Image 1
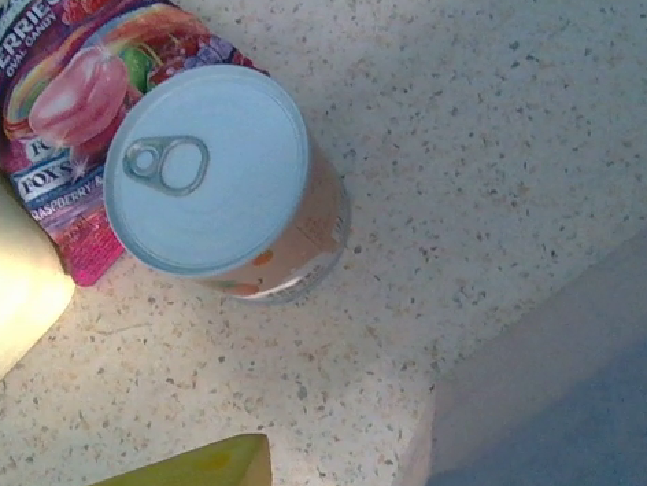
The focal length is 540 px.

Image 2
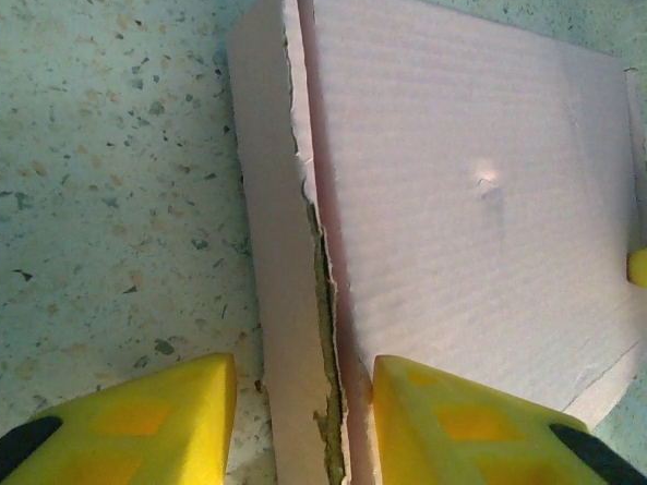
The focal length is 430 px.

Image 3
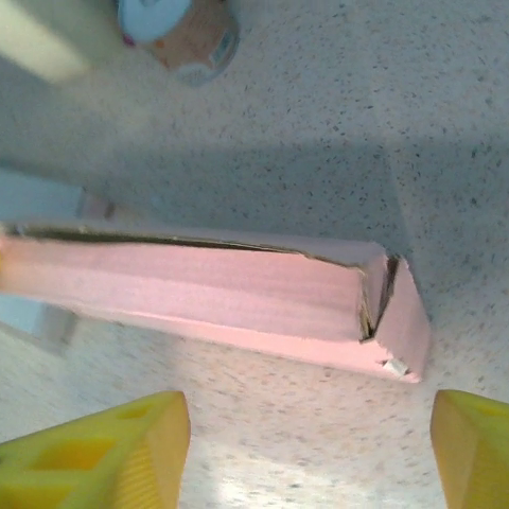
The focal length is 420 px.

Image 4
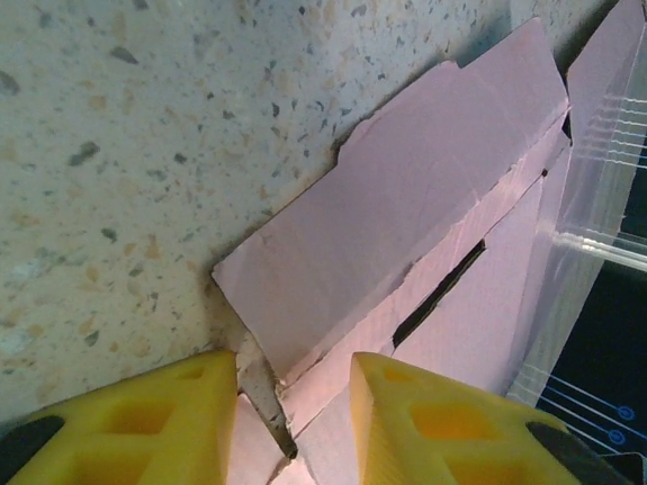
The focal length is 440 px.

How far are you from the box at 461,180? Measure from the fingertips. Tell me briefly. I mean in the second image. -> About 74 mm from the box at 461,180.
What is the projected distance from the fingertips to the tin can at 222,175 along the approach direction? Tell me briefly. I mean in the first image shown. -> 105 mm ahead.
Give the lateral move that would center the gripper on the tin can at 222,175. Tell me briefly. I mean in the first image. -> Something like 44 mm to the left.
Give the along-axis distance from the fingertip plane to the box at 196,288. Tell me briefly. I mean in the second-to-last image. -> 62 mm along the approach axis.
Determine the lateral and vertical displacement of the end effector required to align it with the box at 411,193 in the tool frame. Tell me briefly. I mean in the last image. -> Slide 28 mm to the right and 29 mm up.
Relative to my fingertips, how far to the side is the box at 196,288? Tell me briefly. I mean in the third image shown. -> I'd say 41 mm to the left.
